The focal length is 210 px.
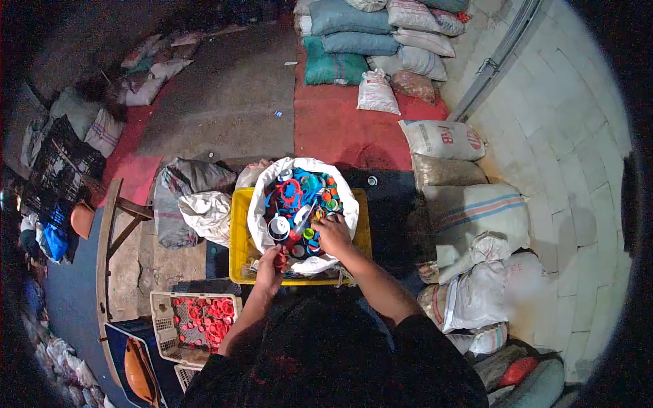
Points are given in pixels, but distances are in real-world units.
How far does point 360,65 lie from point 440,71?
94.5cm

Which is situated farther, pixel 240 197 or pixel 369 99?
pixel 369 99

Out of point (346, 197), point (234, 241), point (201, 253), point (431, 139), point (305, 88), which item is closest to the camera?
point (346, 197)

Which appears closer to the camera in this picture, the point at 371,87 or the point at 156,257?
the point at 156,257

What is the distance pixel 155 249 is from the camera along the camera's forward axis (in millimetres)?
1346

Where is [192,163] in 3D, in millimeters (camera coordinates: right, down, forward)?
(-873, -287, 1224)

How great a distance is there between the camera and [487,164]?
4.507 ft

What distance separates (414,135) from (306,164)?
1.28m

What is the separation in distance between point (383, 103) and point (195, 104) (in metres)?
1.96

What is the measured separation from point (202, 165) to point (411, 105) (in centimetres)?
205.0

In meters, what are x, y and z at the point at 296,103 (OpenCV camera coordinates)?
(-0.218, -0.964, 1.811)

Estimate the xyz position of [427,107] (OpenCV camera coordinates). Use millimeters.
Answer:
(1139, -1034, 1825)

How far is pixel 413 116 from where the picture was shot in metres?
1.84

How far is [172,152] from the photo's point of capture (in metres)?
1.58

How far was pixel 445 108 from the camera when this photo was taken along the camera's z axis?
177.2 cm

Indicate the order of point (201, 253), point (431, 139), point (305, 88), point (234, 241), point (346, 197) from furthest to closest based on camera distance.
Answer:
1. point (305, 88)
2. point (431, 139)
3. point (201, 253)
4. point (234, 241)
5. point (346, 197)

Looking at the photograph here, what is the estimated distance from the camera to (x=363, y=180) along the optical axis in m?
1.60

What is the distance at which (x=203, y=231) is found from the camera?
118.8 centimetres

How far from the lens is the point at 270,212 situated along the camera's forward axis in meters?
0.68

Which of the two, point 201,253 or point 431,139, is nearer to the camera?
point 201,253

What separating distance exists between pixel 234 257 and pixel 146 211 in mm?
1096

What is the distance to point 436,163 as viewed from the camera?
4.585ft

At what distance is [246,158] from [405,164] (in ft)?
4.27
